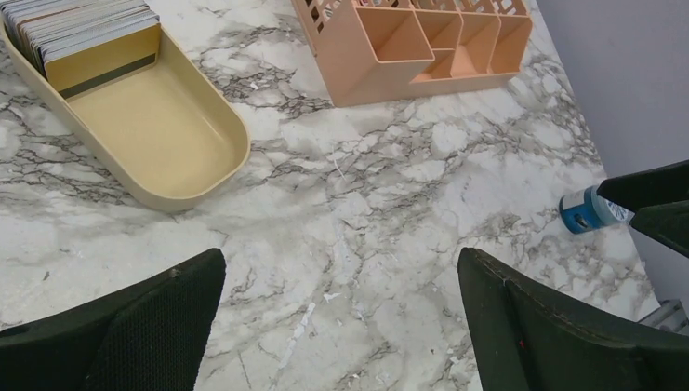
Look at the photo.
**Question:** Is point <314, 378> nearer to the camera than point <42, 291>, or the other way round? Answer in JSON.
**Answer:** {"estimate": "point <42, 291>"}

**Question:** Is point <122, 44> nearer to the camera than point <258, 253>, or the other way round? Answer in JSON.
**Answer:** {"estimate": "point <122, 44>"}

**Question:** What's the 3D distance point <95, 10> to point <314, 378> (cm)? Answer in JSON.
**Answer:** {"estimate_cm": 33.6}

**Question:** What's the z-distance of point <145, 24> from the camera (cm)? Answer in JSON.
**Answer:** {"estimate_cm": 31.7}

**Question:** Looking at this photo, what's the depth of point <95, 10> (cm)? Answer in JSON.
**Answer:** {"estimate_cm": 30.1}

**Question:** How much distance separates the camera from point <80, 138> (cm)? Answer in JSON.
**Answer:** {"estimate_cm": 31.6}

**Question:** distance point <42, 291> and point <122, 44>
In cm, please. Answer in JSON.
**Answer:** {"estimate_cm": 18.7}

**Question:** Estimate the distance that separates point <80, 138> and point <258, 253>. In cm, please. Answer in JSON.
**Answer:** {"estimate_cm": 16.5}

